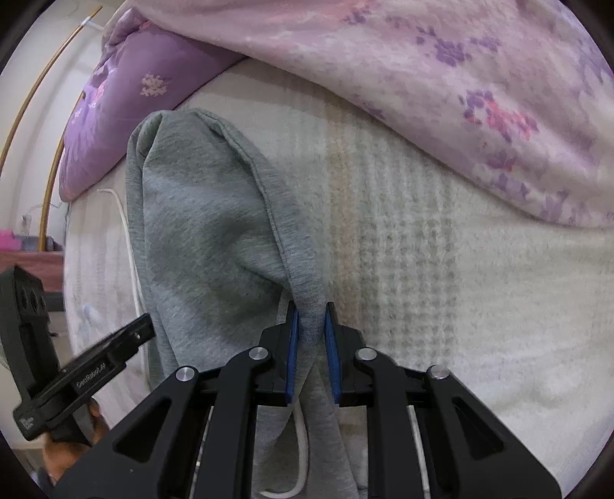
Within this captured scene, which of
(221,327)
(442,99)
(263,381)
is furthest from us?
(221,327)

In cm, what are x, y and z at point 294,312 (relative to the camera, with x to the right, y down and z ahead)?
(-0.7, 2.9, 10.9)

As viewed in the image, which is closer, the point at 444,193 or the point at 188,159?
the point at 444,193

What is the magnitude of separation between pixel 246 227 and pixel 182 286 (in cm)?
6.4

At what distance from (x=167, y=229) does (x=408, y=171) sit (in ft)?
0.534

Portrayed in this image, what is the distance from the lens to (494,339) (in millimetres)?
98

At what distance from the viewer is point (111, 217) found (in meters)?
0.297

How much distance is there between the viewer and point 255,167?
0.451 feet

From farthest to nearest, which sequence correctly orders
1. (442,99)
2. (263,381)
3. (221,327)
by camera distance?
(221,327) → (442,99) → (263,381)

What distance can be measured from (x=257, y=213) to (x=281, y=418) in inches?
5.31

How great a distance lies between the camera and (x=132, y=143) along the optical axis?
0.157 meters

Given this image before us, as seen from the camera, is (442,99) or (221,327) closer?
(442,99)

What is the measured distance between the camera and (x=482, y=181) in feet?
0.346

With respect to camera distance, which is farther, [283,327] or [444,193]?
[444,193]

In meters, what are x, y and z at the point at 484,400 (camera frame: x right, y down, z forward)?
(0.109, 0.093, 0.093)

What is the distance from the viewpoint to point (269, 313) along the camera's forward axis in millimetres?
139

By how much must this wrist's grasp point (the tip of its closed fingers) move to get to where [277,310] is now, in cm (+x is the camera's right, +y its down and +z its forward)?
(-2.1, 0.0, 1.0)

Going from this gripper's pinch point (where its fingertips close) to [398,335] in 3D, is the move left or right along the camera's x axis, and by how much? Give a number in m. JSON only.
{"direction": "right", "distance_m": 0.049}

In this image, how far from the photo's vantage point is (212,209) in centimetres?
13.6

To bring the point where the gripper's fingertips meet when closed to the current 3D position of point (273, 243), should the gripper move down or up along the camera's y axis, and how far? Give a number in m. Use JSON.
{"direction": "up", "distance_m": 0.040}

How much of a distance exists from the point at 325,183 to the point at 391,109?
0.207 feet

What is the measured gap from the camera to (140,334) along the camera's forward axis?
0.494 feet

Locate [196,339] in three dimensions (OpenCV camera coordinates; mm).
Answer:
(-79, 62, 142)

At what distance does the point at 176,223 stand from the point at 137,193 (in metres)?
0.071

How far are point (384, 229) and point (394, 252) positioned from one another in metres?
0.014

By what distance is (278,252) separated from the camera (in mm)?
130

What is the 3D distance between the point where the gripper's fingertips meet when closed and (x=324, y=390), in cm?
5.3
